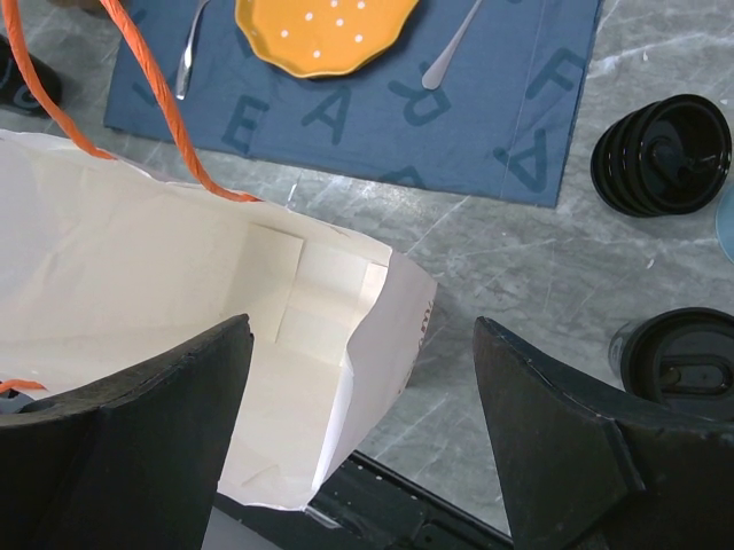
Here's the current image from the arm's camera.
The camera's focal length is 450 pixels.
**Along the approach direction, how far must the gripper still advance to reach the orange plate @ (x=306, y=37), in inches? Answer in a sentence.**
Only counting the approach direction, the orange plate @ (x=306, y=37) is forward of the fingertip plane by 15.7in.

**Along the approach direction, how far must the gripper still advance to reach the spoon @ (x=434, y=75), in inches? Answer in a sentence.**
Only counting the approach direction, the spoon @ (x=434, y=75) is forward of the fingertip plane by 13.7in.

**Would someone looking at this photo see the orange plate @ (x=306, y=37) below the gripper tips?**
No.

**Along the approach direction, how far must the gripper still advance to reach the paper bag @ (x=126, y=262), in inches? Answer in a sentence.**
Only counting the approach direction, the paper bag @ (x=126, y=262) is forward of the fingertip plane by 4.9in.

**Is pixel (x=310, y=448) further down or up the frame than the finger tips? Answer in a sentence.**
Pixel (x=310, y=448) is further down in the frame.

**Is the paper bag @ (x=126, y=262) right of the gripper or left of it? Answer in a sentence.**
With the gripper as reference, the paper bag @ (x=126, y=262) sits to the left.

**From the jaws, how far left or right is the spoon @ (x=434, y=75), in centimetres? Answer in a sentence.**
The left-right offset of the spoon @ (x=434, y=75) with respect to the end effector is 5.9cm to the right.

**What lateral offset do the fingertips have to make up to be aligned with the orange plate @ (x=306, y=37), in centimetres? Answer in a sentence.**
The TCP must translate sideways to align with the orange plate @ (x=306, y=37), by 6.9cm to the left.

